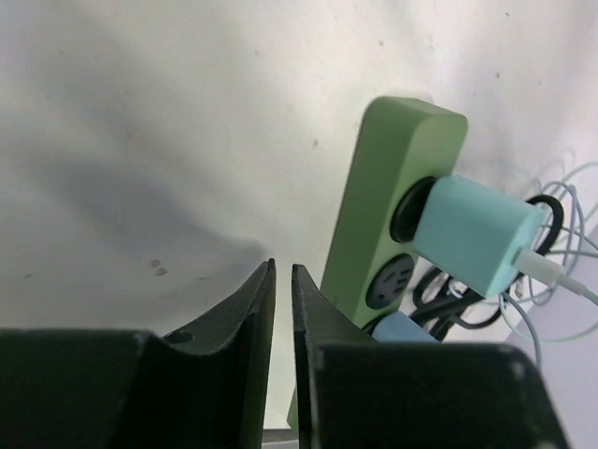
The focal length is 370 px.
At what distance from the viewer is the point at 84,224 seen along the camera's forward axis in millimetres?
119

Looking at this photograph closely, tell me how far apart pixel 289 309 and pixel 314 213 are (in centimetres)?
6.1

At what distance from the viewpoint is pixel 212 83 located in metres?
0.122

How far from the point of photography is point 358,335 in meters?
0.085

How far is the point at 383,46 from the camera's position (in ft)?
0.519

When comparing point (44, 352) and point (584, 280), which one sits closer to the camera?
point (44, 352)

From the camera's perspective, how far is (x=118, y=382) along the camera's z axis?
3.2cm

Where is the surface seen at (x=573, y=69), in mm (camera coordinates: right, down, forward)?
(216, -123, 284)

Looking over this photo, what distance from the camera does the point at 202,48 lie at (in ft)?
0.376

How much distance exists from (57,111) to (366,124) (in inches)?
4.81

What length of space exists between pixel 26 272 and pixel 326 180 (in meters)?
0.124

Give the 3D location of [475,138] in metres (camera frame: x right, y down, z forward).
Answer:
(0.119, -0.059, 0.244)

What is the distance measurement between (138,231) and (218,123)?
48 mm

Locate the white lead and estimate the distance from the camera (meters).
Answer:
(565,283), 0.143 meters

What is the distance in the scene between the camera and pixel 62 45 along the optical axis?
0.094m

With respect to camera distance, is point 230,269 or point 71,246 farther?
point 230,269

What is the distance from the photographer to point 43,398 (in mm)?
30

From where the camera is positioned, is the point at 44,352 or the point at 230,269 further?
the point at 230,269
